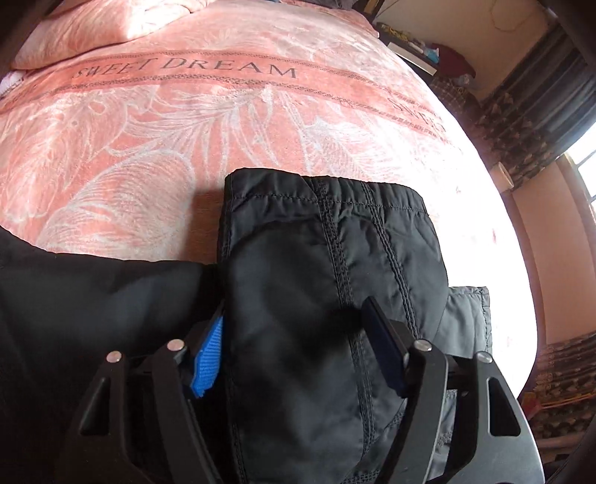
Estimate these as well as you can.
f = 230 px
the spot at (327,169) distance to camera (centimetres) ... 19.5
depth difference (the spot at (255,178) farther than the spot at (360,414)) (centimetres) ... 4.6
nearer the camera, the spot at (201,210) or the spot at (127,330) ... spot at (127,330)
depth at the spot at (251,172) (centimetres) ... 13.8
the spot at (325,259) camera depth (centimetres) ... 12.1
